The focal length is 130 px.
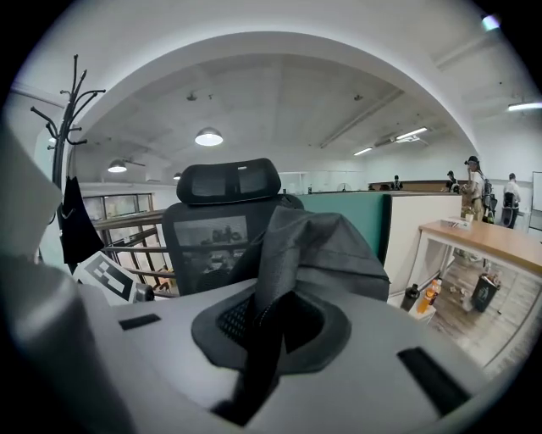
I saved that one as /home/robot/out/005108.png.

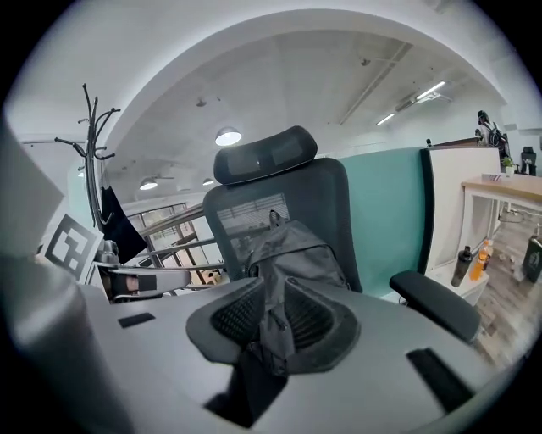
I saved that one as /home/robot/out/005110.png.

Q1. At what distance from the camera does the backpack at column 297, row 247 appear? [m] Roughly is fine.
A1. It's roughly 0.3 m from the lens.

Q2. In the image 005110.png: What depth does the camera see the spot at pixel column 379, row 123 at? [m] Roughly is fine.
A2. That's 3.9 m.

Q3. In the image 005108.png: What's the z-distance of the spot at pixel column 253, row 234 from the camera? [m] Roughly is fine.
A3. It's 0.4 m away.

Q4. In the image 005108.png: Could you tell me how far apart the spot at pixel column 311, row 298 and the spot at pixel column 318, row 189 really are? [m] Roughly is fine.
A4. Around 5.9 m, point to point.

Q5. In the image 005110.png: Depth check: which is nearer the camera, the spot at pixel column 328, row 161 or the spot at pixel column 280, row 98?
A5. The spot at pixel column 328, row 161 is closer.

